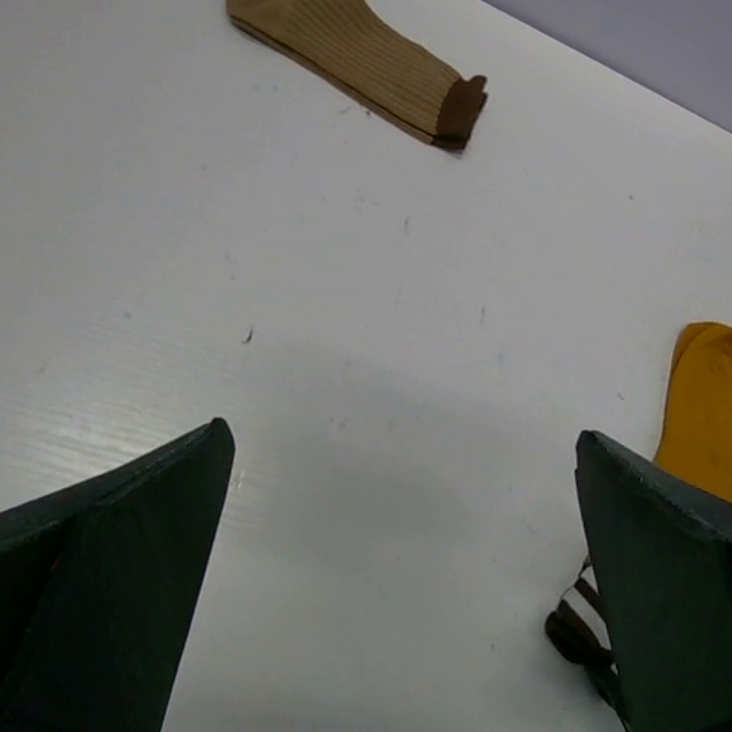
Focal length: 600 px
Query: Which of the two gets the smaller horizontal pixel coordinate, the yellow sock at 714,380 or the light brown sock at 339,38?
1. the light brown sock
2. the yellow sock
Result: 1
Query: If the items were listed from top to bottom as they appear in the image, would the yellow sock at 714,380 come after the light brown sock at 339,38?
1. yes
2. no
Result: 1
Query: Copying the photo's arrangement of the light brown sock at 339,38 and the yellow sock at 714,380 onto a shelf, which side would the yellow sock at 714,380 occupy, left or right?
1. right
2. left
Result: 1
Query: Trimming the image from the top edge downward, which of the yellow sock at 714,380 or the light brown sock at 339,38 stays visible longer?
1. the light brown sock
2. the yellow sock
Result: 2
